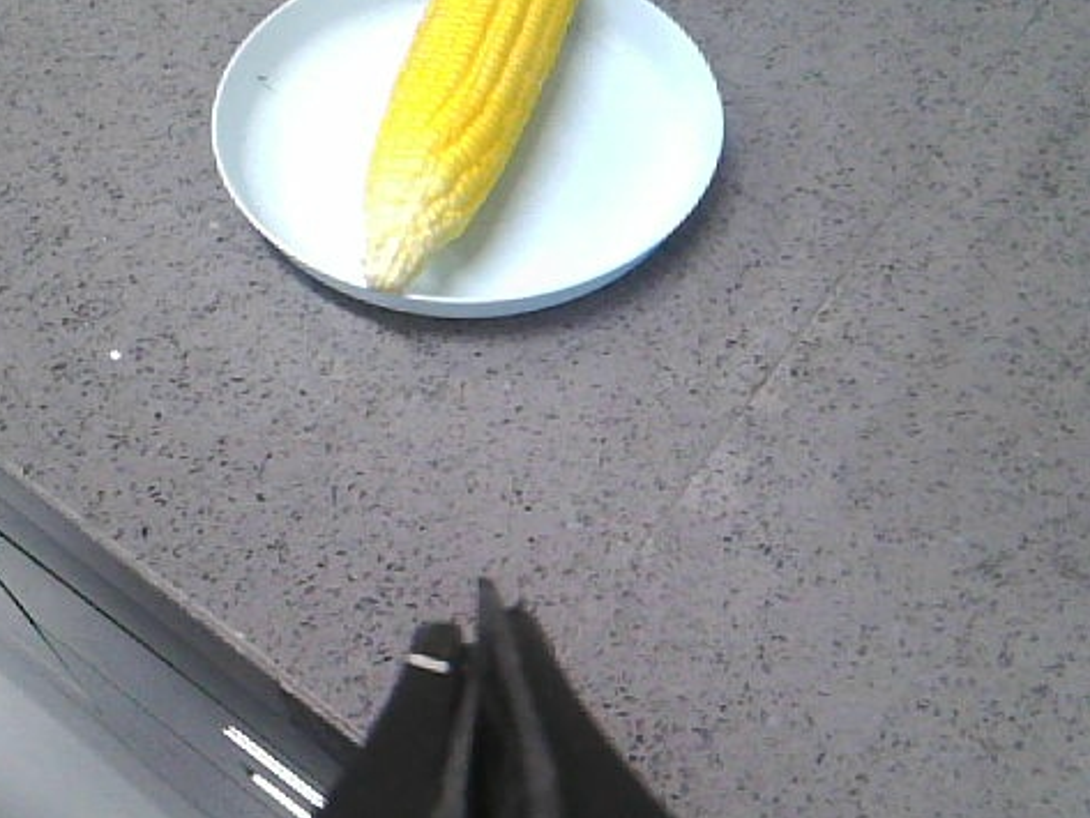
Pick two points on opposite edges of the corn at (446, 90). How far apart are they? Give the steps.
Actual size ≈ 4.5 cm
Edges: (401, 71), (523, 124)
Size in pixels = √((523 - 401)² + (124 - 71)²) = 133 px
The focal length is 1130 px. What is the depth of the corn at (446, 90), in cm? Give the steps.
Distance from the camera = focal length × actual size / size in pixels = 1130 × 4.5 / 133 = 38.2 cm
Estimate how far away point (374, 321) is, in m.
0.382
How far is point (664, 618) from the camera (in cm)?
32.1
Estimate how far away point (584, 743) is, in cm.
8.8
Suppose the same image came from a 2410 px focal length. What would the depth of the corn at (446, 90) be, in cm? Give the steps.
Distance from the camera = focal length × actual size / size in pixels = 2410 × 4.5 / 133 = 81.5 cm
